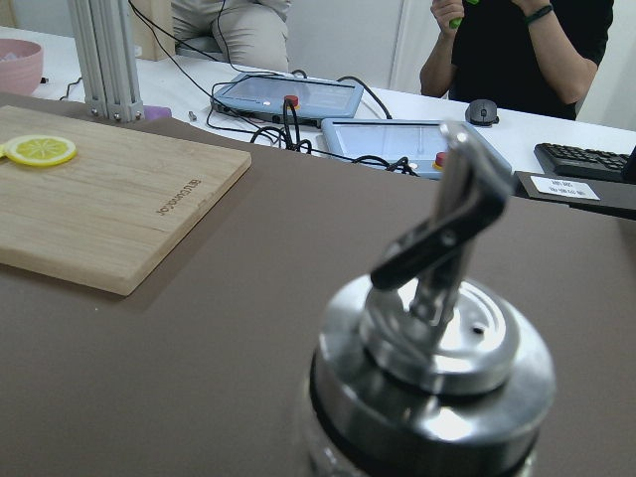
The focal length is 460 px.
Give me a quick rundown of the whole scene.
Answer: A shiny metal-topped object with a lever or spout sits close to the camera on a brown surface, with a wooden board holding a lemon slice off to the left. Behind it is a white table with two blue-framed tablet-like devices, black cables, a mouse and a keyboard. Two people are partly visible at the far side, one in a black top and one in light trousers.
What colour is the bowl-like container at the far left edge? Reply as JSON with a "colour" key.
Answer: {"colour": "pink"}
How much depth separates the cap @ (436, 342) from the spot at pixel (9, 328)? Reply in plain English.
Answer: Along the optical axis, the spot at pixel (9, 328) is offset behind the cap @ (436, 342) by 8.4 inches.
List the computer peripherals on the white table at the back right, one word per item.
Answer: mouse, keyboard
